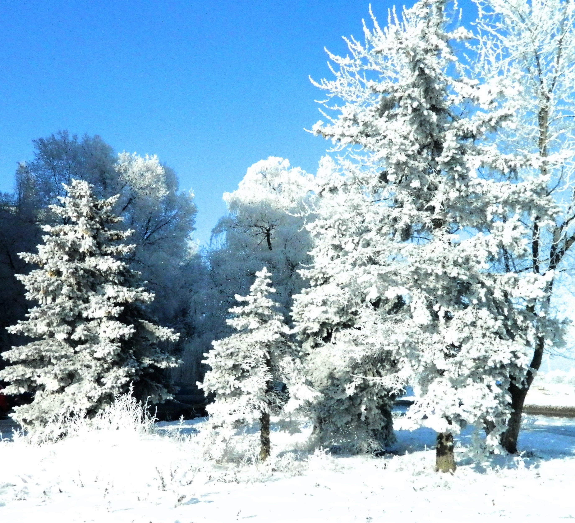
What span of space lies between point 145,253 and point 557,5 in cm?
1931

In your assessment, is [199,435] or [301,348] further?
[301,348]

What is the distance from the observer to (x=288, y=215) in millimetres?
26062

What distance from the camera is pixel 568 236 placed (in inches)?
459

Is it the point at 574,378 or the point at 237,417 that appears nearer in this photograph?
the point at 237,417

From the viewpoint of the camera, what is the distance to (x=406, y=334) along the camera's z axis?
908 cm

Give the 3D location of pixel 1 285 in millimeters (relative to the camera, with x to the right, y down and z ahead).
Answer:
(-13772, 1140, 23781)

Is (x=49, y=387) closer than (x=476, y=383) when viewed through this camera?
No

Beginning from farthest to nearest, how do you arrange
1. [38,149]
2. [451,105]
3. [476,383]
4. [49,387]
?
[38,149]
[49,387]
[451,105]
[476,383]

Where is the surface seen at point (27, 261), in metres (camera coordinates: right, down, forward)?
(-6.90, 0.00, 13.10)

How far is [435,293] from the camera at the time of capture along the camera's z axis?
31.1 ft

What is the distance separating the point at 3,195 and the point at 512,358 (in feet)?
90.2

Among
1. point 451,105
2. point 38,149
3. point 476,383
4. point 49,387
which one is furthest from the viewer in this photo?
point 38,149

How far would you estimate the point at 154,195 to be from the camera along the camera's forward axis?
27.7 m

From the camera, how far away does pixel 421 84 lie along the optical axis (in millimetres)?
9695

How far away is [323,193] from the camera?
432 inches

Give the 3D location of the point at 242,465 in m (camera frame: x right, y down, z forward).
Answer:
(-0.89, 4.06, 9.81)

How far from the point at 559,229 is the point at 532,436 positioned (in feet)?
23.8

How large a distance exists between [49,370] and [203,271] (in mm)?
15473

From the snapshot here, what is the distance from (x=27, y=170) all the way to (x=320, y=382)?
22631mm

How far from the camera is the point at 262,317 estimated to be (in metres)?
10.8

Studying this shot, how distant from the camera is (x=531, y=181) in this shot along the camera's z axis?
29.7 ft

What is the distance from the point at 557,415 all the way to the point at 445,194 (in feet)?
54.0
